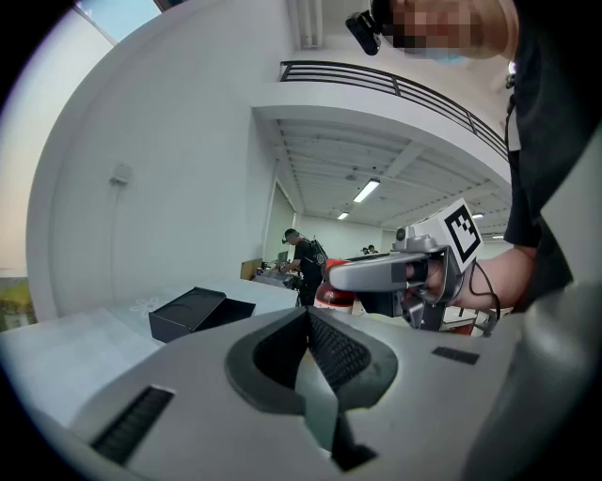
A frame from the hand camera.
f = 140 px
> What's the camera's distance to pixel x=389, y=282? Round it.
13 cm
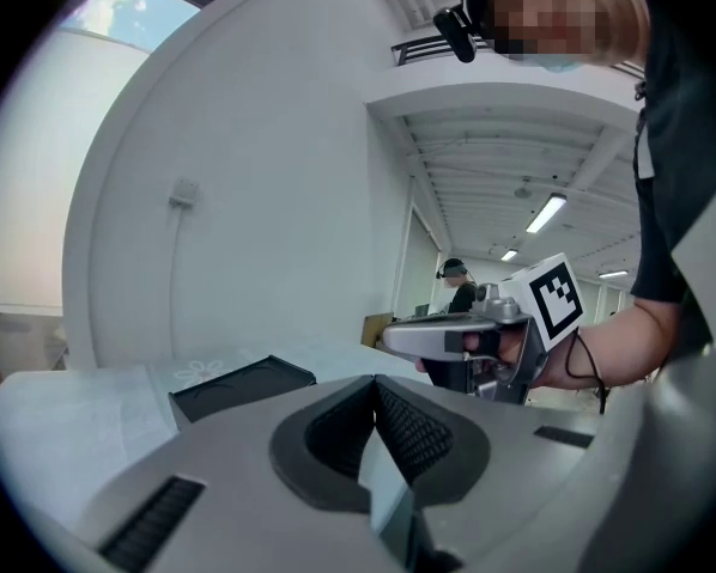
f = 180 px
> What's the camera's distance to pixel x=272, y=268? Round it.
82 cm
